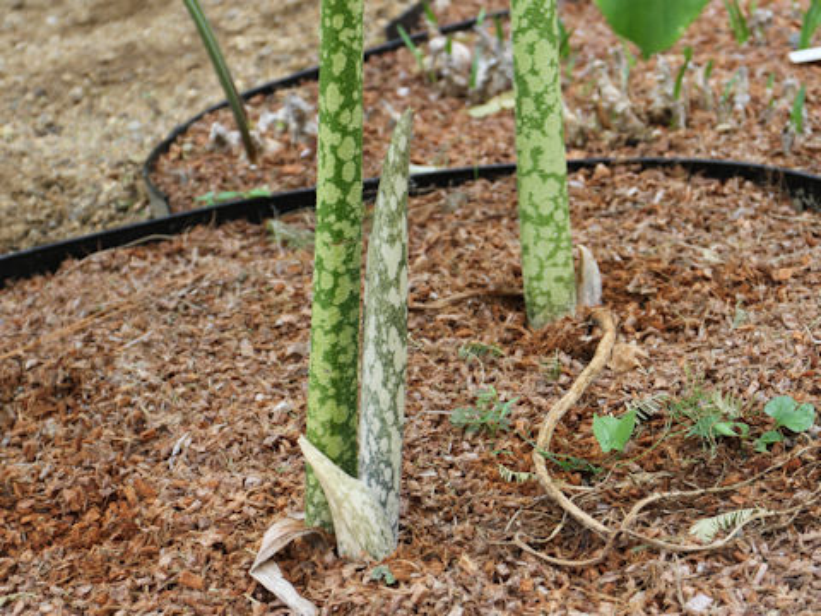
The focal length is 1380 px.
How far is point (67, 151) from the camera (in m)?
2.333
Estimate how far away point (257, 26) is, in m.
2.717
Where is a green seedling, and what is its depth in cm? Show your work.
Location: (231, 195)
Endpoints: (194, 199), (271, 192)
Span in pixels = √((271 - 194)² + (199 - 192)²) = 77 px
Actual span ≈ 10.7 cm
Distance from the camera = focal length · actual span / span in pixels = 1380 · 10.7 / 77 = 191.8 cm
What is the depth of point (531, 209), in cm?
141.6
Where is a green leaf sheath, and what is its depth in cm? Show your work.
Location: (387, 334)
Endpoints: (394, 543), (407, 112)
Span in pixels = √((407 - 394)² + (543 - 112)²) = 431 px
Actual span ≈ 35.6 cm
Distance from the camera = focal length · actual span / span in pixels = 1380 · 35.6 / 431 = 114.0 cm
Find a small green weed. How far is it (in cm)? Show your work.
Location: (710, 416)
Endpoints: (674, 401), (748, 433)
Span in pixels = √((748 - 674)² + (433 - 401)²) = 81 px
Actual span ≈ 7.5 cm
Distance from the camera = focal length · actual span / span in pixels = 1380 · 7.5 / 81 = 127.8 cm
